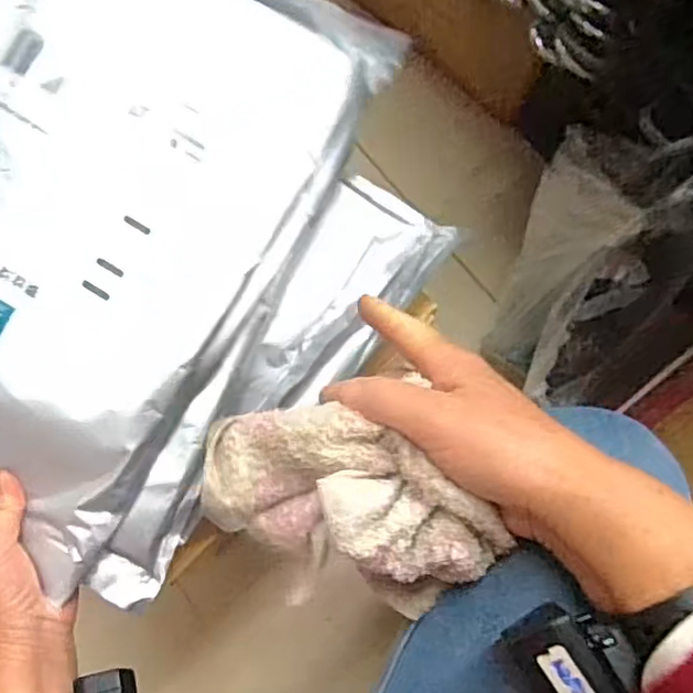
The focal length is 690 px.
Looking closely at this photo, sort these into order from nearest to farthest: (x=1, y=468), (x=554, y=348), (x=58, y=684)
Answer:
(x=58, y=684)
(x=1, y=468)
(x=554, y=348)

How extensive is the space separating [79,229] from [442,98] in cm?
57.0

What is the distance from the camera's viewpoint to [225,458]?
0.34m

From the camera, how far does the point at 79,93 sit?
43.9 cm

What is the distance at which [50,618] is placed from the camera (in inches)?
15.42

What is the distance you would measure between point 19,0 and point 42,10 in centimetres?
1.6

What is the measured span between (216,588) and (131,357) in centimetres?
48.8

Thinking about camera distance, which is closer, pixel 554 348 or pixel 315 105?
pixel 315 105

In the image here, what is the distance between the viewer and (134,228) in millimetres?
433

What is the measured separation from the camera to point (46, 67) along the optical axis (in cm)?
43.8

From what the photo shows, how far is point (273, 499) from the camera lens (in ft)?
1.13

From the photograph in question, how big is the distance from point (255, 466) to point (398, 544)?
81 millimetres

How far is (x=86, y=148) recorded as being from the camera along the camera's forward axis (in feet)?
1.44

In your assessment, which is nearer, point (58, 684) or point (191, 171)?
point (58, 684)

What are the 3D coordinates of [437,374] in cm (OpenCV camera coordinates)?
(4.1, 1.5, 33.6)

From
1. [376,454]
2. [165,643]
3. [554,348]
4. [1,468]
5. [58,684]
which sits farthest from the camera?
[165,643]

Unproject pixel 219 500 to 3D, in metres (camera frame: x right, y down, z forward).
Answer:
(-0.064, 0.078, 0.335)

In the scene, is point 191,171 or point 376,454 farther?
point 191,171

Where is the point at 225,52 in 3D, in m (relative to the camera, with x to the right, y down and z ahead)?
(-0.078, -0.178, 0.452)

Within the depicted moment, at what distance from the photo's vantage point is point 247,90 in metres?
0.45

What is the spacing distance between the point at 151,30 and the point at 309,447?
0.942ft

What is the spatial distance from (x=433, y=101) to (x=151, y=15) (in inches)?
19.27

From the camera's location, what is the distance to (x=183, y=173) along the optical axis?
1.451 feet
